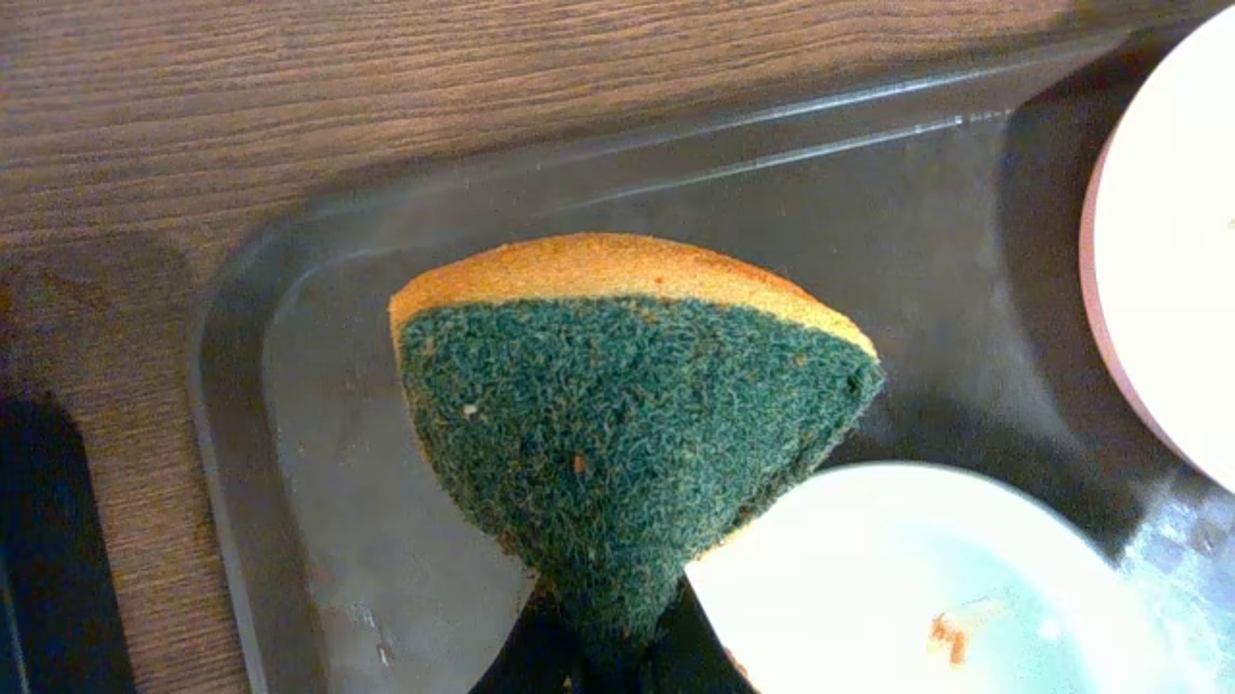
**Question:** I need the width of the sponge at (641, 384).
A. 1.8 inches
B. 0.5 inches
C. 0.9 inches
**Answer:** A.

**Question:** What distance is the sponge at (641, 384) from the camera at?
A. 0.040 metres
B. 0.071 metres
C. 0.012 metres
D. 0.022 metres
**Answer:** B.

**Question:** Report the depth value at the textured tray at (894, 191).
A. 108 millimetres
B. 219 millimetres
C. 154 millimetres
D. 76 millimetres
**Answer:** B.

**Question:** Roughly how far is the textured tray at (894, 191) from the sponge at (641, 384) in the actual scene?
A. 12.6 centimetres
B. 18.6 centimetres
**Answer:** B.

